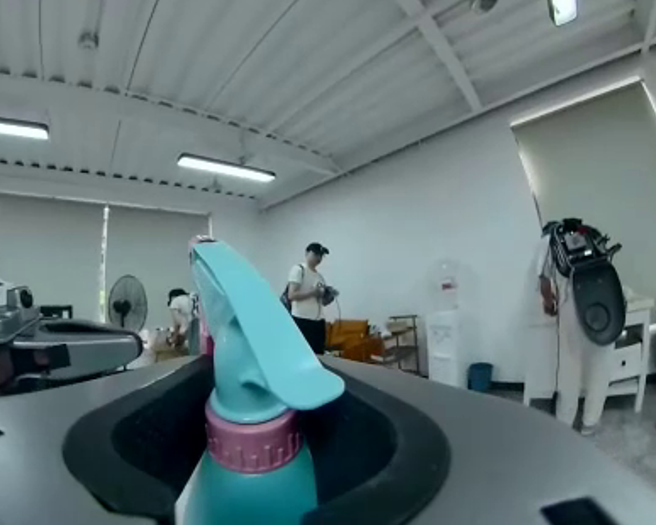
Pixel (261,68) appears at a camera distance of 1516 mm.
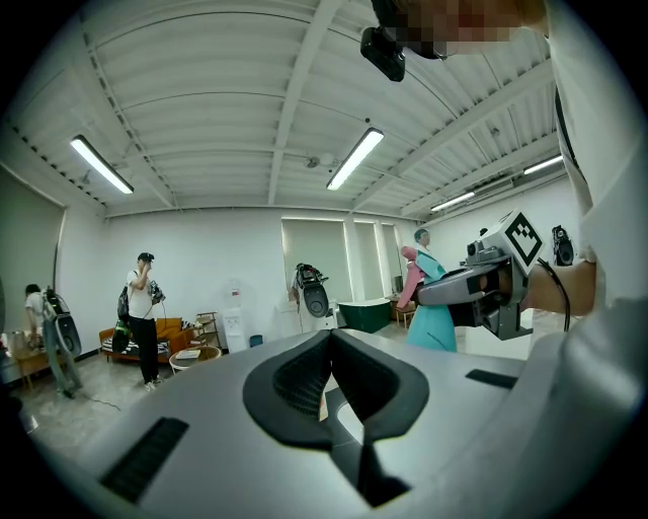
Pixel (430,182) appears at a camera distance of 2660 mm.
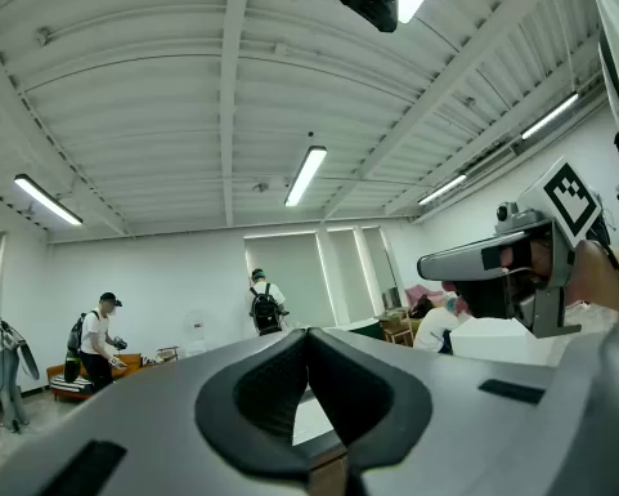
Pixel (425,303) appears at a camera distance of 2976 mm.
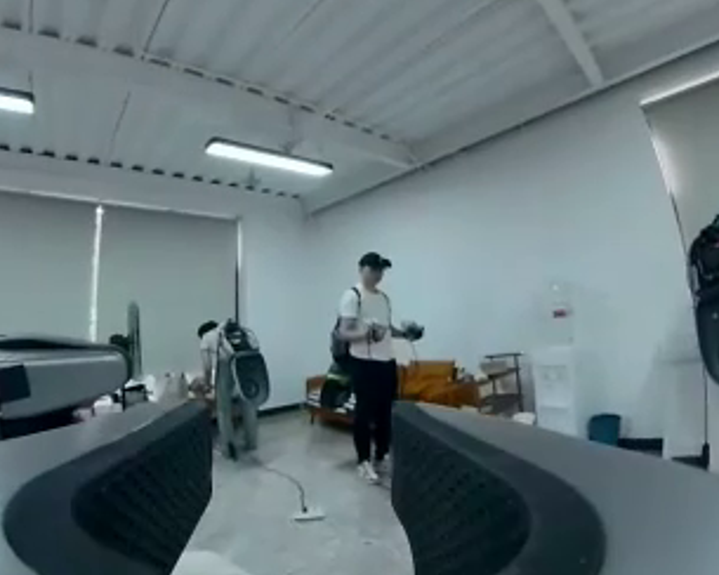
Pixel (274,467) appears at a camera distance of 2679 mm.
